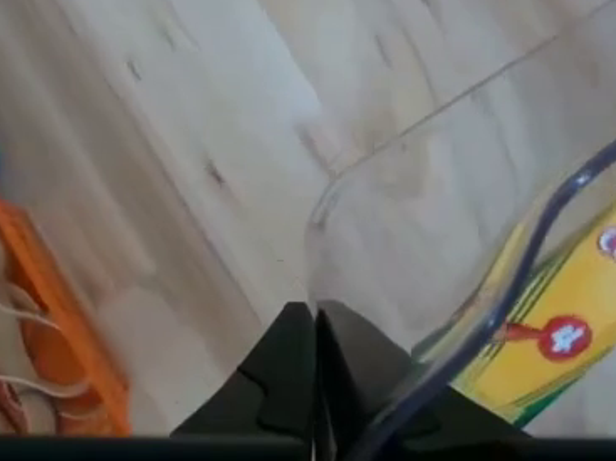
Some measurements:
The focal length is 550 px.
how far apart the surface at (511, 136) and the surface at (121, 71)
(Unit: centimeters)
Around 22.7 cm.

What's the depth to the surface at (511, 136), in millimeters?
Around 324 mm.

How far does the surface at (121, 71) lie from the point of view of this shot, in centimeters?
Around 30.5 cm.

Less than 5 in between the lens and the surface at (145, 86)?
Nope.

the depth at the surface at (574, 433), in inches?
Around 13.3 in.

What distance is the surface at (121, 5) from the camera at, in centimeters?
Around 30.2 cm.

